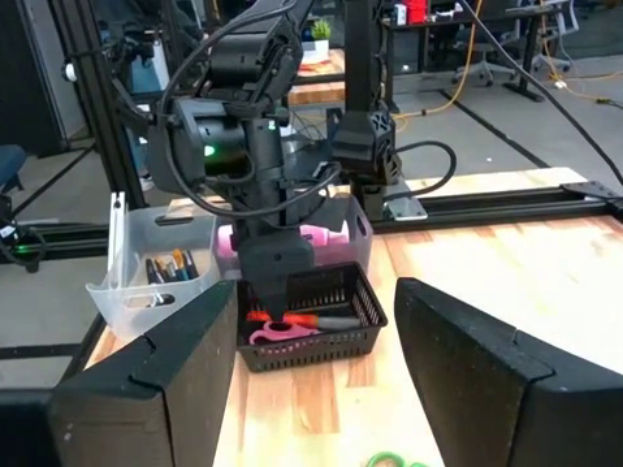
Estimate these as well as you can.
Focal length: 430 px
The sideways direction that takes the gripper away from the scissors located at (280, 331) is right.
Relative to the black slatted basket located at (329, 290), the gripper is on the left.
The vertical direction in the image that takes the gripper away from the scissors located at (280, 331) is up.
